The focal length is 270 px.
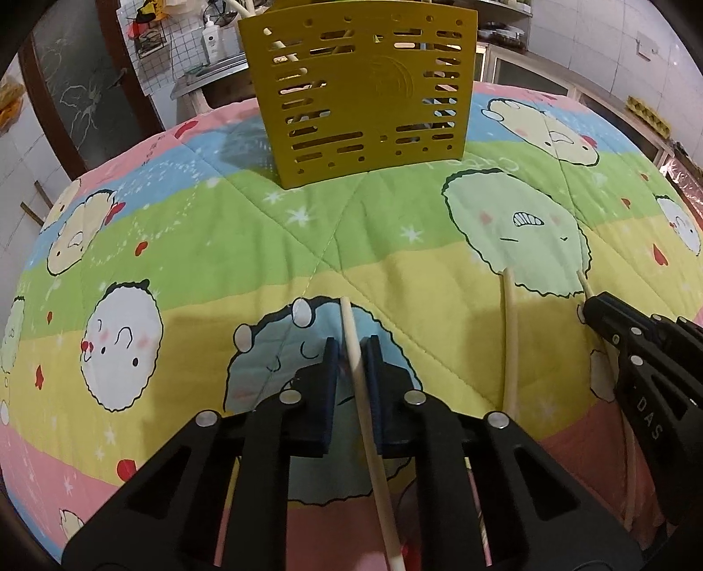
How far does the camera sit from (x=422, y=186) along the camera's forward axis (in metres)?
0.173

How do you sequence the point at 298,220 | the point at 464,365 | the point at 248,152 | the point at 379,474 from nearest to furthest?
the point at 379,474
the point at 464,365
the point at 298,220
the point at 248,152

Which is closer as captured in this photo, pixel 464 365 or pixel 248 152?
pixel 464 365

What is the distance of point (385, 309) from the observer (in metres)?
0.129

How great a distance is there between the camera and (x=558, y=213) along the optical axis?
15.6 cm

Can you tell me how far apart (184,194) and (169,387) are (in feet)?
0.531

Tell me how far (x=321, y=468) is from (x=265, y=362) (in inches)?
2.18

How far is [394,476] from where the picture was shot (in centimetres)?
8.8

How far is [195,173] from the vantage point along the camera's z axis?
0.209 meters

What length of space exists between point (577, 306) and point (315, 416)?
154mm

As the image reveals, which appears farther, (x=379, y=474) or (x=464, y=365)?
(x=464, y=365)

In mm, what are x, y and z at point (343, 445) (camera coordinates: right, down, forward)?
(-3, 68, 97)

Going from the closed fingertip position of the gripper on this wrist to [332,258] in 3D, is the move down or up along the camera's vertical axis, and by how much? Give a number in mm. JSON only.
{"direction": "up", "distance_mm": 46}

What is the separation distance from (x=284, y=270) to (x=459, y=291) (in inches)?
3.67

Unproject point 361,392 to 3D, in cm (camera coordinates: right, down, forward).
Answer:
(0.4, 4.6, 10.4)

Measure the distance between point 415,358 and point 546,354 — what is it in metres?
0.071

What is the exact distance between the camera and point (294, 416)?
7.1cm

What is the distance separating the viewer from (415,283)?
134 mm

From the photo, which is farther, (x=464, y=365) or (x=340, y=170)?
(x=340, y=170)

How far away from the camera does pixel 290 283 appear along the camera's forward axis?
141mm

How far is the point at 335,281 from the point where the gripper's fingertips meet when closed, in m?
0.036

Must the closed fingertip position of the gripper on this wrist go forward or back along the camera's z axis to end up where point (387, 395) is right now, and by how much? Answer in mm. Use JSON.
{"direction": "back", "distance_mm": 50}

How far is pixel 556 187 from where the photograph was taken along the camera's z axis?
0.560 feet

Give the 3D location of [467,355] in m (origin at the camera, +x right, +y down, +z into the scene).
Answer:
(0.053, 0.035, 0.113)

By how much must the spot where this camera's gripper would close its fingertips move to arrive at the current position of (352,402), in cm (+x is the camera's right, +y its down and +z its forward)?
(0.1, 1.7, -2.4)

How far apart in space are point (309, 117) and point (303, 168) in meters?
0.039

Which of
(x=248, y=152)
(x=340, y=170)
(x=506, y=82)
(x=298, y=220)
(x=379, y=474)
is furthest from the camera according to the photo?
(x=506, y=82)
